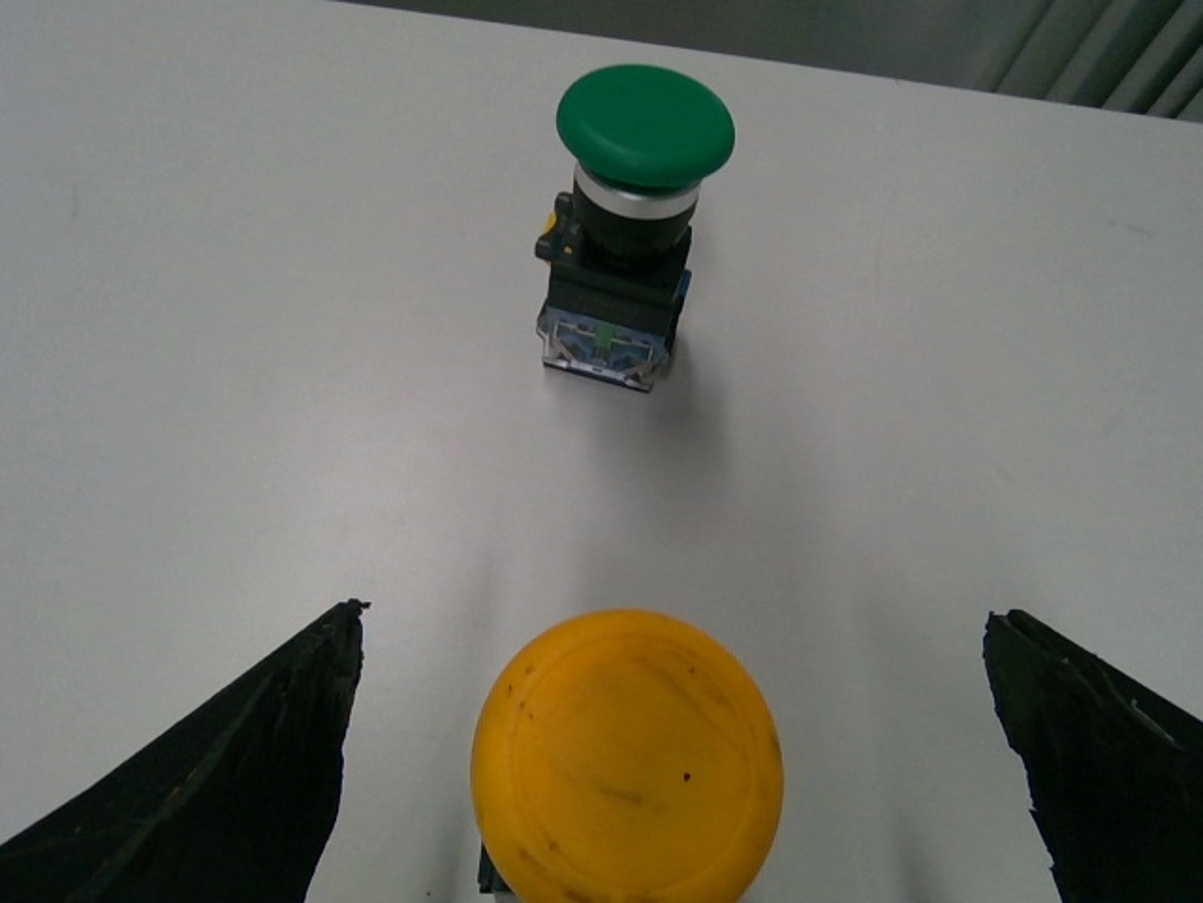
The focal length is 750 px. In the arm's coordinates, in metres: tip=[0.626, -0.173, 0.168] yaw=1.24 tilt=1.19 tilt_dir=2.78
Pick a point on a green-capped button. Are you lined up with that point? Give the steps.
Green-capped button: at (640, 170)
Where the gripper would land if it went straight down: (661, 628)
Offset right in the picture ≈ -0.003 m
Offset up in the picture ≈ 0.094 m
Picture right, in the arm's axes = (cos(yaw), sin(yaw)) = (cos(1.24), sin(1.24)) = (0.325, 0.946)
Picture up, in the arm's axes = (-sin(yaw), cos(yaw)) = (-0.946, 0.325)
Move = offset right × picture right + offset up × picture up = -0.003 × (0.325, 0.946) + 0.094 × (-0.946, 0.325) = (-0.090, 0.028) m
Goal = tip + move = (0.626, -0.173) + (-0.090, 0.028) = (0.536, -0.145) m
Distance to move = √((-0.090)² + 0.028²) = 0.094 m
Lined up (within 0.02 m)? 0.094 ≥ 0.02, so no
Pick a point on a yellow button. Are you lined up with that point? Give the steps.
Yellow button: at (624, 759)
Where the gripper would land if it went straight down: (661, 628)
Offset right in the picture ≈ -0.006 m
Offset up in the picture ≈ -0.020 m
Picture right, in the arm's axes = (cos(yaw), sin(yaw)) = (cos(1.24), sin(1.24)) = (0.325, 0.946)
Picture up, in the arm's axes = (-sin(yaw), cos(yaw)) = (-0.946, 0.325)
Move = offset right × picture right + offset up × picture up = -0.006 × (0.325, 0.946) + (-0.020) × (-0.946, 0.325) = (0.017, -0.012) m
Goal = tip + move = (0.626, -0.173) + (0.017, -0.012) = (0.643, -0.185) m
Distance to move = √(0.017² + (-0.012)²) = 0.021 m
Lined up (within 0.02 m)? 0.021 ≥ 0.02, so no
